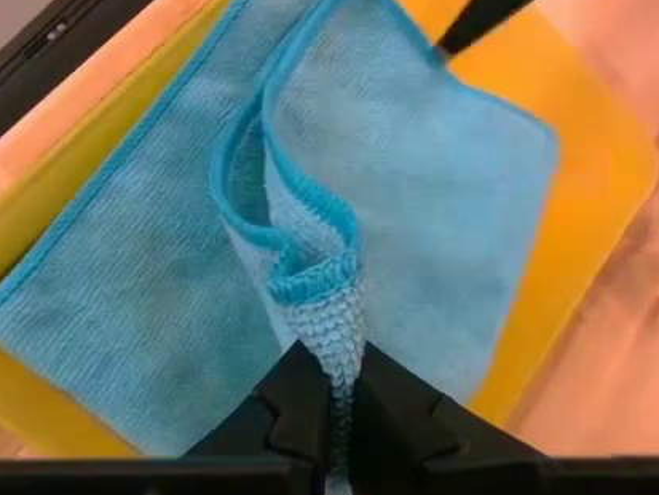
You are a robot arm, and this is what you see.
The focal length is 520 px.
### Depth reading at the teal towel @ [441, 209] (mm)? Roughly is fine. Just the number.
203

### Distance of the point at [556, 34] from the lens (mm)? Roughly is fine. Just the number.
239

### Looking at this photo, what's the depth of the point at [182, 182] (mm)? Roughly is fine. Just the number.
178

